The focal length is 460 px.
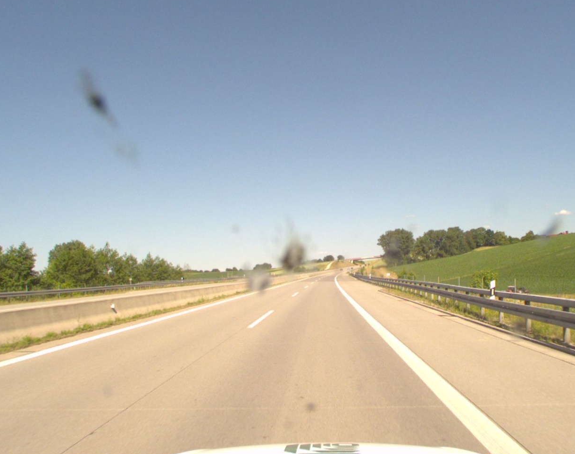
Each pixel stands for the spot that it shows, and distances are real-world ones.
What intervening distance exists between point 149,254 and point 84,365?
67216mm

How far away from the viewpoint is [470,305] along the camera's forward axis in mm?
16892

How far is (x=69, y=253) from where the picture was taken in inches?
1933

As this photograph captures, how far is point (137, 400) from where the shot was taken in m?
5.53

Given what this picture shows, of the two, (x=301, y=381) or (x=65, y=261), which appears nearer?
(x=301, y=381)

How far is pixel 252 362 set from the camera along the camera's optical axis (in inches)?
305

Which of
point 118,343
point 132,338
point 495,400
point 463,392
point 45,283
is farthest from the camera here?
point 45,283

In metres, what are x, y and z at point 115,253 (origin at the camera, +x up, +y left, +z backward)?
(-3.44, 20.84, -57.20)

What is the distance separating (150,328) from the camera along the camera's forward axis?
43.4ft

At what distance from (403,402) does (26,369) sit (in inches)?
242

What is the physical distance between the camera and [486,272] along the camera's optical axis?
31490 millimetres

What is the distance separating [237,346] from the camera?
9.51 m

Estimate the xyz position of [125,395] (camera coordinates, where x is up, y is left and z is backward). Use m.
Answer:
(-2.10, 2.02, -5.71)

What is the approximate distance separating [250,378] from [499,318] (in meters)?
9.44

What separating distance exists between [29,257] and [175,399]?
3953 cm

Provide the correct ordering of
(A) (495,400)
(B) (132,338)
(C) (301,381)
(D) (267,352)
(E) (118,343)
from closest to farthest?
(A) (495,400) → (C) (301,381) → (D) (267,352) → (E) (118,343) → (B) (132,338)

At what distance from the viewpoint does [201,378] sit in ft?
21.7

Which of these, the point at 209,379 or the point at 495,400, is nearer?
the point at 495,400

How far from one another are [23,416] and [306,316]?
37.9ft

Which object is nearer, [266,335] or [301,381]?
[301,381]

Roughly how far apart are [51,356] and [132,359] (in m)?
1.84

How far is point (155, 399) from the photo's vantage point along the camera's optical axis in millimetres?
5567

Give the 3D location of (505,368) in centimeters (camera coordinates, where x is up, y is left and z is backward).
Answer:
(-217, -339, -674)
